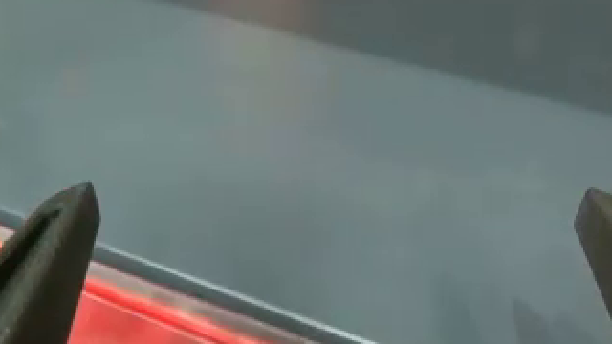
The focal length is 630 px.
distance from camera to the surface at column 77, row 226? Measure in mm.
approx. 109 millimeters
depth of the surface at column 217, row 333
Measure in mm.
approx. 177 millimeters
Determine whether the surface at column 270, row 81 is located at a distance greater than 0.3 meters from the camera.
nope
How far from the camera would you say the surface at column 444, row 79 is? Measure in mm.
approx. 254 millimeters
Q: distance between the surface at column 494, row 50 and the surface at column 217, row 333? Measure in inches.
approx. 6.6 inches
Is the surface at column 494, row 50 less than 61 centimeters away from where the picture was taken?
yep
